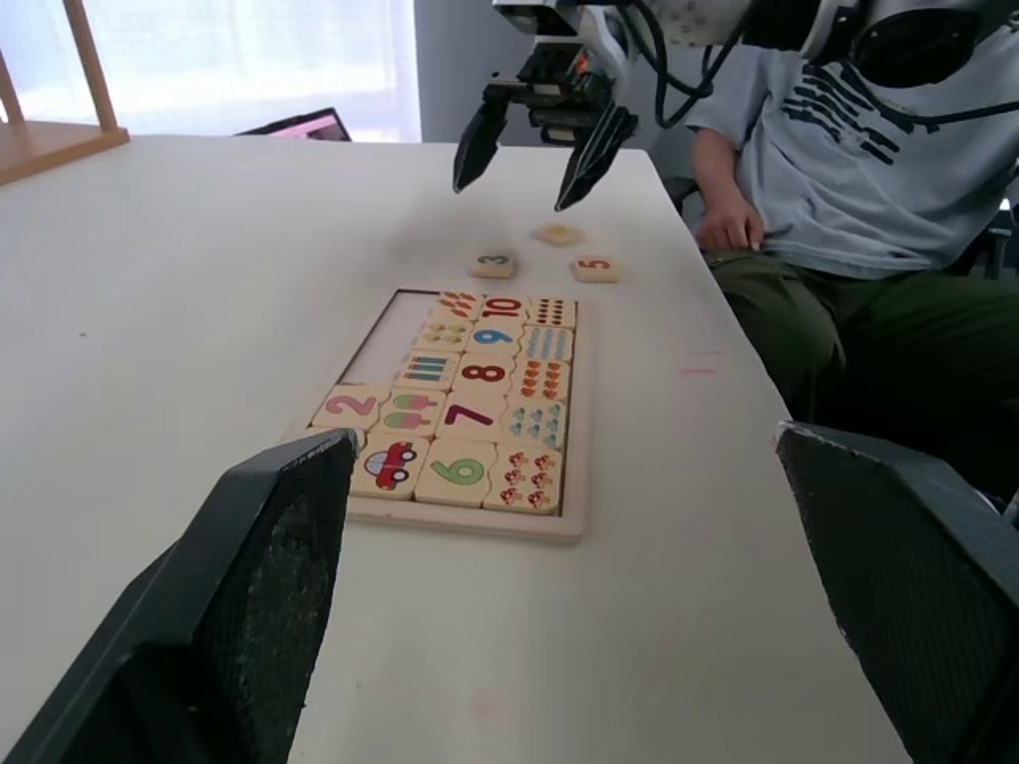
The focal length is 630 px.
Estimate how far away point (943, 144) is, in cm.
87.3
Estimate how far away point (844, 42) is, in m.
0.385
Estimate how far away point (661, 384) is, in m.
0.314
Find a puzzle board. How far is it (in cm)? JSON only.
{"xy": [462, 390], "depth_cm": 29.3}
